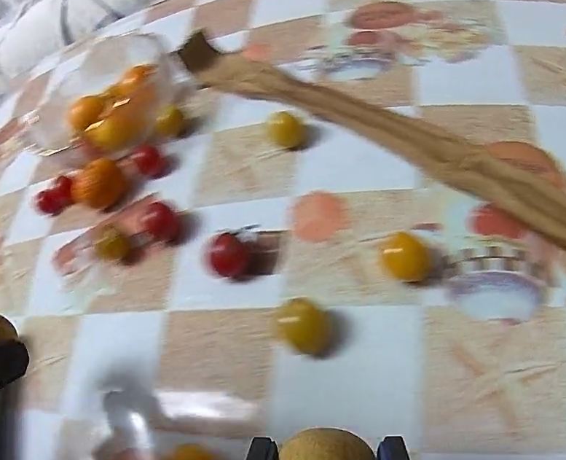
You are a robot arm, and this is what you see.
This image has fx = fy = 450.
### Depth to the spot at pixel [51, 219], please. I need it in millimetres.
About 320 millimetres.

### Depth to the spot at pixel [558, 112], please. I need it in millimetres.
About 218 millimetres.

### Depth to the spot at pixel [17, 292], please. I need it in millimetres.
About 295 millimetres.

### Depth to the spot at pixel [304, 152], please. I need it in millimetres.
About 258 millimetres.

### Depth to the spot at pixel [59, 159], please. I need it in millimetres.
About 293 millimetres.

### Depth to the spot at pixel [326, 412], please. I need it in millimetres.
About 176 millimetres.

